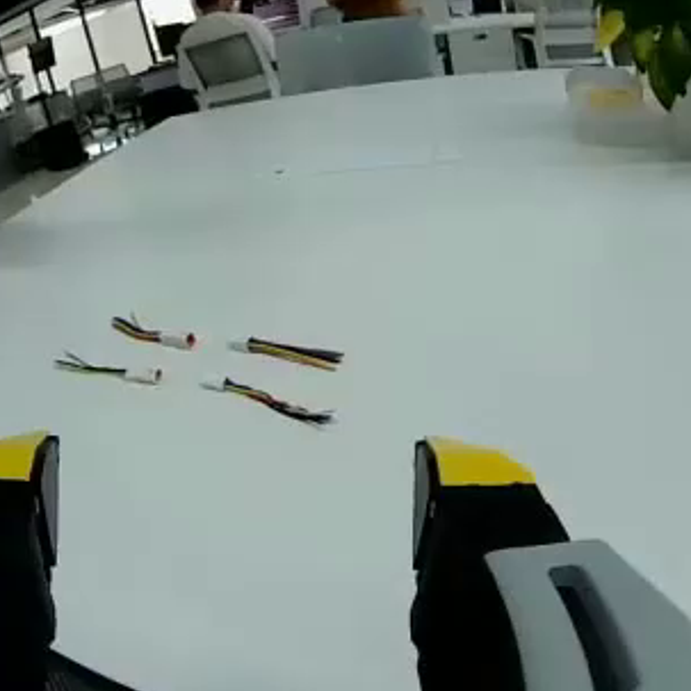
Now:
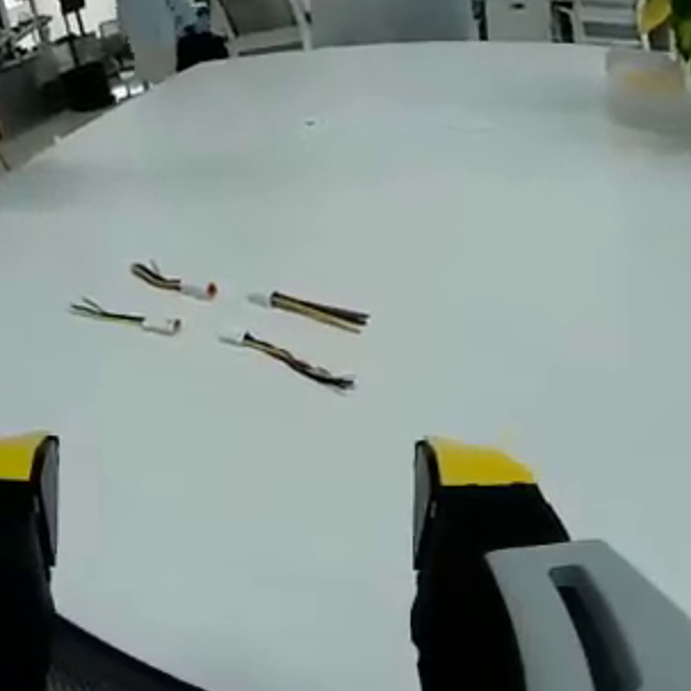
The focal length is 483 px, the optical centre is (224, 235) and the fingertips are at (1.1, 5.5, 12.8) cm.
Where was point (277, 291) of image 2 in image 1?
[253, 336]
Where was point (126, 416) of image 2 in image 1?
[115, 462]
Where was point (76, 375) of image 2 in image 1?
[64, 422]
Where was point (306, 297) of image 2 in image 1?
[282, 340]
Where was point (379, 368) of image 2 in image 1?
[356, 402]
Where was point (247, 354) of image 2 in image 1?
[228, 398]
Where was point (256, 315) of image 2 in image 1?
[235, 361]
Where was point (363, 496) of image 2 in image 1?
[349, 522]
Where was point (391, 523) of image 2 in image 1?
[382, 542]
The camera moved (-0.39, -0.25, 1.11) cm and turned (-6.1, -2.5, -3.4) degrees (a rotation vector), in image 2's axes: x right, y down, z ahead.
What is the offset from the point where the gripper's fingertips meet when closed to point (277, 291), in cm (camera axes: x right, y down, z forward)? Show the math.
Match in image 1: (253, 336)
Lens distortion: small
Corrected for the turn = (253, 336) rotated by (6.1, 2.5, 3.4) degrees = (269, 286)
Parallax in x = 269 − 277 = -8 px, too small to triangulate
Depth ≈ 33.1 cm
Right of the camera = (x − centre x) × depth / focal length = (277 − 224) × 33.1 / 483 = 3.6 cm
Down from the camera = (y − centre y) × depth / focal length = (291 − 235) × 33.1 / 483 = 3.8 cm
Offset = (right, down, depth) − fingertips = (3.6, 3.8, 33.1) − (1.1, 5.5, 12.8) = (2.5, -1.7, 20.3) cm
Would closing now pinch that exact spot? no
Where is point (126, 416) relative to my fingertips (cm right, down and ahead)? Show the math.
Match in image 1: (115, 462)
Lens distortion: too large to triangulate
Depth ≈ 25.8 cm
Right of the camera ≈ -5.6 cm
Down from the camera ≈ 10.3 cm
Offset = (right, down, depth) − fingertips = (-5.6, 10.3, 25.8) − (1.1, 5.5, 12.8) = (-6.7, 4.8, 13.0) cm
Would closing now pinch that exact spot? no
